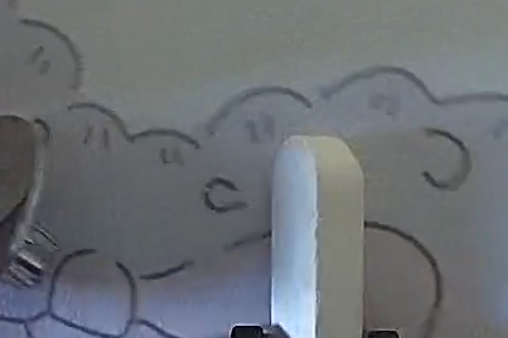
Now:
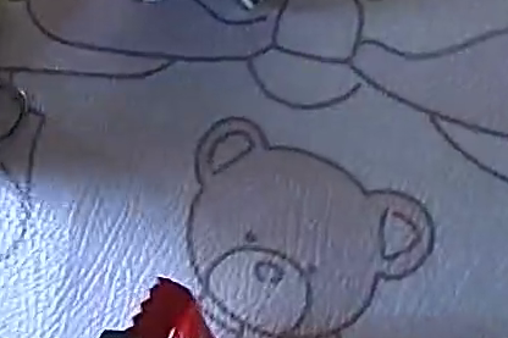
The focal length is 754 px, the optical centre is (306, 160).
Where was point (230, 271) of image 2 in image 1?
out of view
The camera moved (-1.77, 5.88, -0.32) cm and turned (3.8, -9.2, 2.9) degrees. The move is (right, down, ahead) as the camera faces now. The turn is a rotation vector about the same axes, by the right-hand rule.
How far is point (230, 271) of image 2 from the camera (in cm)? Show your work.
Same point in image 1: out of view, so can't triangulate
Estimated depth ≈ 13.2 cm
